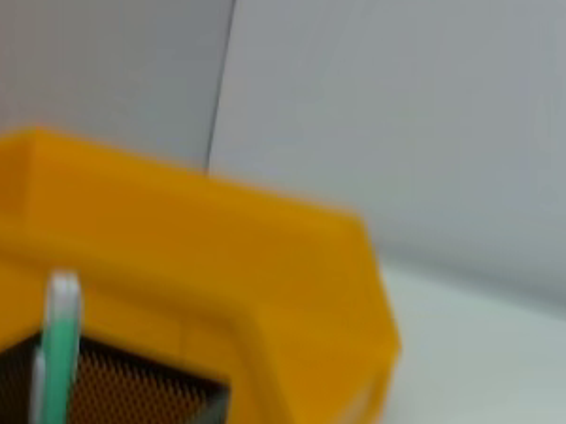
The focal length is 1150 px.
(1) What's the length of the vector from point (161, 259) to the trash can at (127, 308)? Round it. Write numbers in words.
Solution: Five inches
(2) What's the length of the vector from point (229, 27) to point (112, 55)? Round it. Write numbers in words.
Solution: Seven inches
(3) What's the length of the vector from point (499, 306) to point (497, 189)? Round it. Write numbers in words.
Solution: Three inches
